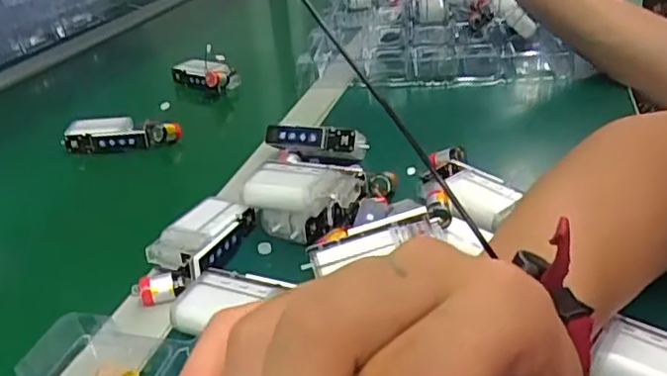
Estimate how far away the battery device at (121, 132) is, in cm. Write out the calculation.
Endpoints: (62, 138), (181, 130)
True span ≈ 11.5 cm
Span in pixels = √((181 − 62)² + (138 − 130)²) = 119 px
Focal length ≈ 610 px
Distance = focal length × true span / span in pixels = 610 × 11.5 / 119 = 58.9 cm
